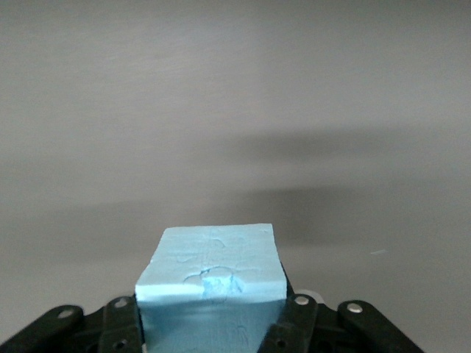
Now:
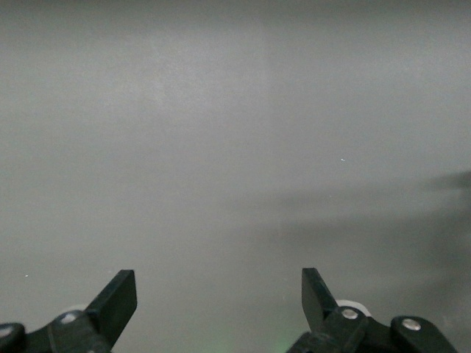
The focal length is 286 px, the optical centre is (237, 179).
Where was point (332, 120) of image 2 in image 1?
[365, 191]
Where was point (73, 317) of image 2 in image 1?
on the gripper
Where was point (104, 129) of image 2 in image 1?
out of view
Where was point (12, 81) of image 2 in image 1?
out of view
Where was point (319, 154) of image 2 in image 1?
[339, 243]
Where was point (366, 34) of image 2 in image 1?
[445, 41]
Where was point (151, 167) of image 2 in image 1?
[57, 251]
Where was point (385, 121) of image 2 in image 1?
[456, 195]
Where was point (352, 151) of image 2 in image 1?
[394, 239]
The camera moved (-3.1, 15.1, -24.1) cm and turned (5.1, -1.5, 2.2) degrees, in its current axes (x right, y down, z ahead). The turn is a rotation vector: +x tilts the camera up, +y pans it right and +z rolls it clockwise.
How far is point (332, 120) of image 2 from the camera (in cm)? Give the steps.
Same point in image 1: (365, 191)
Lens distortion: small
Without the rotation = (365, 191) rotated by (-5.1, 1.5, -2.2) degrees = (376, 212)
Disparity in y = 212 − 120 = 92 px
Pixels from centre = 212 − 179 = 33 px
Depth = (focal length × move down − pixels from centre × move ahead) / disparity = (286 × 15.1 − 33 × (-24.1)) / 92 = (4318.6 − (-795.3)) / 92 = 5113.9 / 92 = 55.6 cm
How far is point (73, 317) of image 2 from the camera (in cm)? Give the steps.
Same point in image 1: it moves with the camera, so can't triangulate
Depth by eye ≈ 10.6 cm
